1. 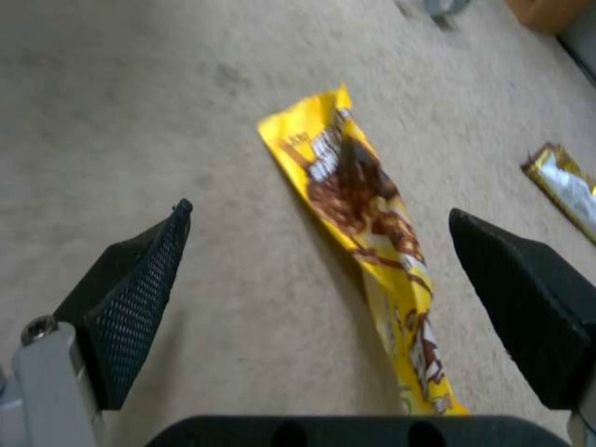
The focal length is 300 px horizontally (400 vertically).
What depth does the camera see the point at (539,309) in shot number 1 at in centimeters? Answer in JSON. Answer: {"value_cm": 7.8}
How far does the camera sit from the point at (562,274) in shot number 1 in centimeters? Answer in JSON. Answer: {"value_cm": 8.2}
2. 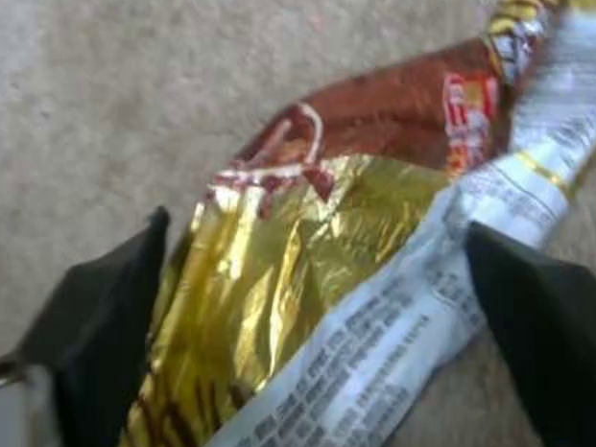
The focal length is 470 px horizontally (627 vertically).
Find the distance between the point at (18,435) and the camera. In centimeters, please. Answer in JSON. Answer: {"value_cm": 7.0}
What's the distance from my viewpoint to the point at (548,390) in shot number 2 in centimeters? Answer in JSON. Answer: {"value_cm": 10.2}
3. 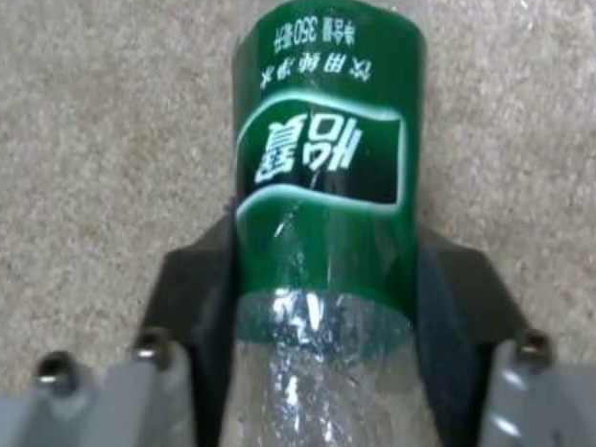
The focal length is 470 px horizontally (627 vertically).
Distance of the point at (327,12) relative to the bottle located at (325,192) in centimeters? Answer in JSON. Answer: {"value_cm": 3.3}
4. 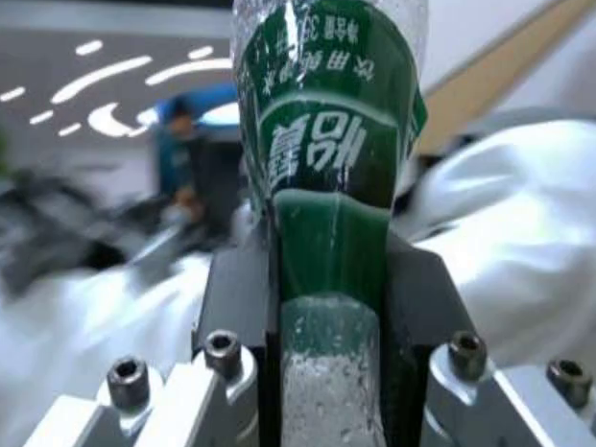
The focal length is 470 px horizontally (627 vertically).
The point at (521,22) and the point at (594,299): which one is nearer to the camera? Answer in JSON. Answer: {"value": "point at (594,299)"}
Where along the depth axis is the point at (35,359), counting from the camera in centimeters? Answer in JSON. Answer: {"value_cm": 41.5}
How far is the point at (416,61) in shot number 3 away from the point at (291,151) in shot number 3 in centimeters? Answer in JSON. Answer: {"value_cm": 3.6}
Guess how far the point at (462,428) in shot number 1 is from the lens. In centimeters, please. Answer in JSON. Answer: {"value_cm": 5.0}
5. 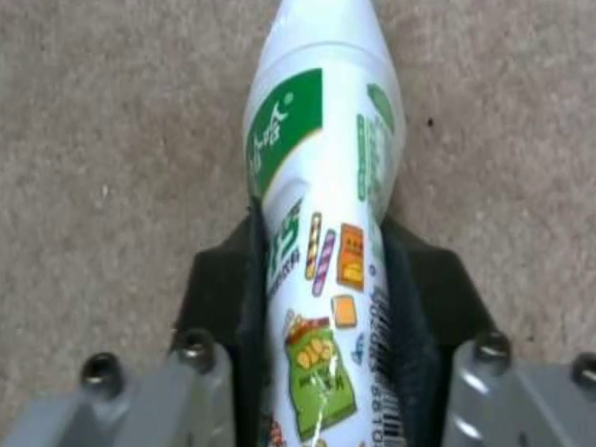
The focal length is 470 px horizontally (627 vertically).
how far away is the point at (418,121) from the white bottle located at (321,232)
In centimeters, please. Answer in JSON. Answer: {"value_cm": 10.0}
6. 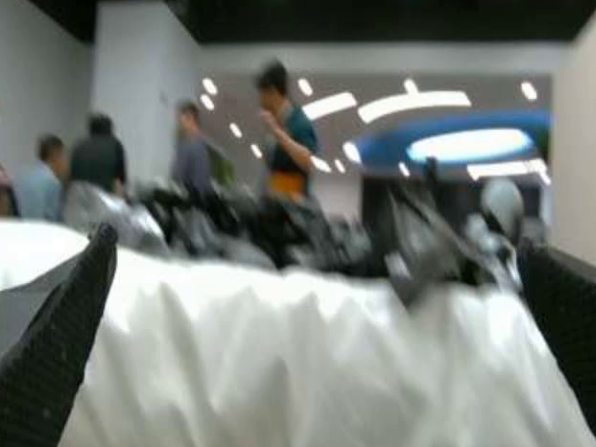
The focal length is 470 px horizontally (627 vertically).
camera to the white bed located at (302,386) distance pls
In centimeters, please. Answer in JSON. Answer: {"value_cm": 39.1}
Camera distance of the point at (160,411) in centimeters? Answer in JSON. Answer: {"value_cm": 38.8}
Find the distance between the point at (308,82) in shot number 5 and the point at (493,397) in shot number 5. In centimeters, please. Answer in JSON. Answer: {"value_cm": 8.0}
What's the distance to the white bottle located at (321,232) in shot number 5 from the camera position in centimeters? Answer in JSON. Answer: {"value_cm": 11.2}
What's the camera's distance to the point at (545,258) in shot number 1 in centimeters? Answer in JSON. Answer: {"value_cm": 8.8}
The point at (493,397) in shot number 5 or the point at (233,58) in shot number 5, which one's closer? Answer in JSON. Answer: {"value": "point at (493,397) in shot number 5"}
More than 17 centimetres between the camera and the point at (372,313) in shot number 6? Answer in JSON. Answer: {"value": true}
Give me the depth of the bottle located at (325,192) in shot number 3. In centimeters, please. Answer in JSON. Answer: {"value_cm": 10.3}
